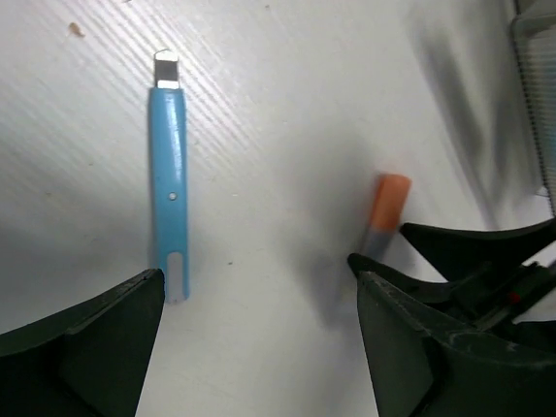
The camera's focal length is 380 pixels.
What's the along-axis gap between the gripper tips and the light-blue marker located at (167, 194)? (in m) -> Looks like 0.07m.
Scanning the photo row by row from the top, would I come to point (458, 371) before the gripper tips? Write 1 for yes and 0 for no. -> 0.
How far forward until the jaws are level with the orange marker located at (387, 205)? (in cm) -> Approximately 12cm.
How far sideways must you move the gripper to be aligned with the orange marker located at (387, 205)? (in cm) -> 9cm to the right or so.
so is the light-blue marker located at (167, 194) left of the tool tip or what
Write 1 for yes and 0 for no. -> 1
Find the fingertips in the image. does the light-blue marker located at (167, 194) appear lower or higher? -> In the image, the light-blue marker located at (167, 194) appears higher than the fingertips.
